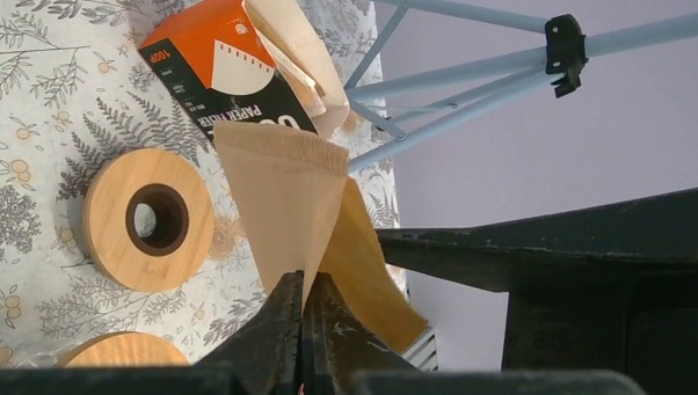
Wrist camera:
**how far apart the surface at column 337, row 121 and the surface at column 280, row 255
Report lengths in inches.**
12.3

**how far apart the surface at column 284, row 379 and the surface at column 143, row 291
Report lengths in inches.**
15.4

**how far apart the surface at column 60, row 353 and the surface at column 343, row 263
Report lengths in inches.**
12.2

